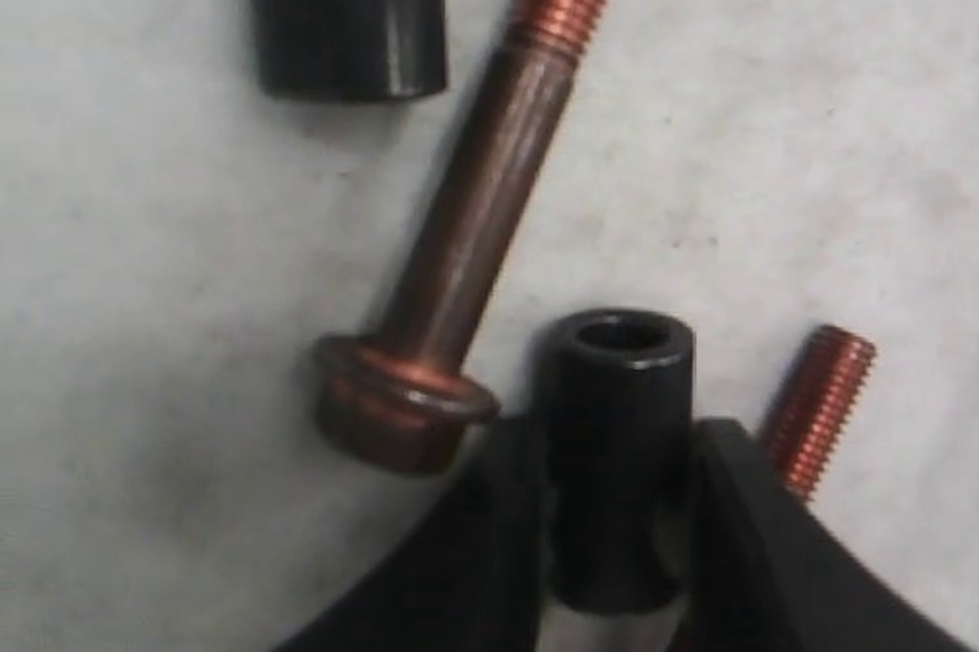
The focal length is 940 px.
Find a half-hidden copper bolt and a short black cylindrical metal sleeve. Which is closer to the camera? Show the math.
Half-hidden copper bolt: at (817, 405), depth ≈ 13.0 cm
Short black cylindrical metal sleeve: at (616, 372), depth ≈ 10.6 cm
Depths: 10.6 < 13.0
Answer: short black cylindrical metal sleeve
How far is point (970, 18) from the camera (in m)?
0.136
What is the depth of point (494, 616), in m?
0.079
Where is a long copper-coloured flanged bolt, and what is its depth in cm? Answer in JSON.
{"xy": [486, 190], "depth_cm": 10.0}
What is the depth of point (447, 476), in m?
0.114
